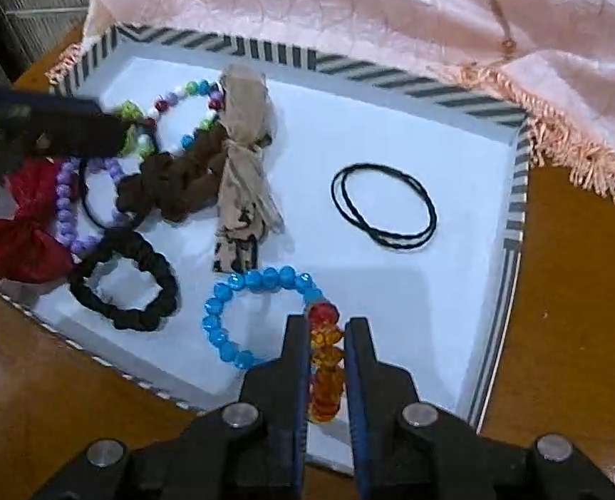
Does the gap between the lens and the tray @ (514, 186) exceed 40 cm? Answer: No.
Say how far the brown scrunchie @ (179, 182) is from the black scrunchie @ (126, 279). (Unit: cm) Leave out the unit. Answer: 6.6
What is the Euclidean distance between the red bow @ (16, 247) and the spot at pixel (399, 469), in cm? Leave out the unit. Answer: 25.2
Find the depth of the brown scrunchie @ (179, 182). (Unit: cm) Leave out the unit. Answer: 24.9
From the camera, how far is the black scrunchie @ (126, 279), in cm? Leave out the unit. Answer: 24.3
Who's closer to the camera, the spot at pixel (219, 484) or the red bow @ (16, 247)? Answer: spot at pixel (219, 484)
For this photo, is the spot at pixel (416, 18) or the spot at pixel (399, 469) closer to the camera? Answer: spot at pixel (399, 469)
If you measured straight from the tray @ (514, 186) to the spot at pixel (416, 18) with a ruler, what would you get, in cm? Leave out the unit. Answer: 15.9
